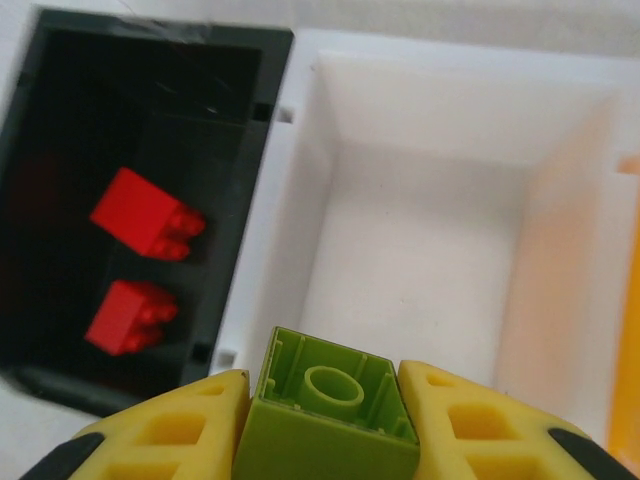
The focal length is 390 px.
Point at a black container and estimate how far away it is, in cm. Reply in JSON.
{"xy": [60, 120], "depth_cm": 18.4}
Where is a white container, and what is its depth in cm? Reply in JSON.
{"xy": [420, 251], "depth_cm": 20.1}
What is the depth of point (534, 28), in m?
0.21
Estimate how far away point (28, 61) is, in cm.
16.8
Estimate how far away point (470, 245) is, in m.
0.20
